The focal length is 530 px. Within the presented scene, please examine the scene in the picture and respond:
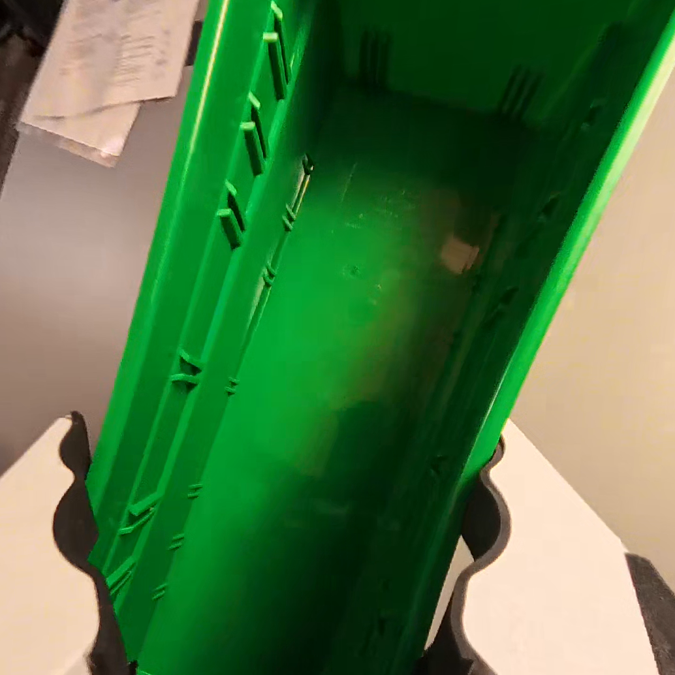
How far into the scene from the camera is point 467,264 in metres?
0.219

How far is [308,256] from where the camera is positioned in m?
0.224

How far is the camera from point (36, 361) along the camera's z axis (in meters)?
0.578

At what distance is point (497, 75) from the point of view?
0.213 m

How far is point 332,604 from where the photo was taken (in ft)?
0.641

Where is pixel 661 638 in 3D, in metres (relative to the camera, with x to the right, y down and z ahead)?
(0.045, 0.042, 0.071)

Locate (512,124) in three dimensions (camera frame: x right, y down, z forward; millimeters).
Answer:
(63, -75, 228)

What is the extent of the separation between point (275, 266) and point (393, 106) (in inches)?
2.97

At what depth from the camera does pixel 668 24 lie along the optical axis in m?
0.133

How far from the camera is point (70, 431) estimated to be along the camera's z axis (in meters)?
0.109

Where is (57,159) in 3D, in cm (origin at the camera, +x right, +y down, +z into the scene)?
(-34.1, -20.5, 65.8)

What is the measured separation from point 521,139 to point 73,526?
20.8cm

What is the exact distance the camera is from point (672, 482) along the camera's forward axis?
31.6 cm

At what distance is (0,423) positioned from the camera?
577 millimetres
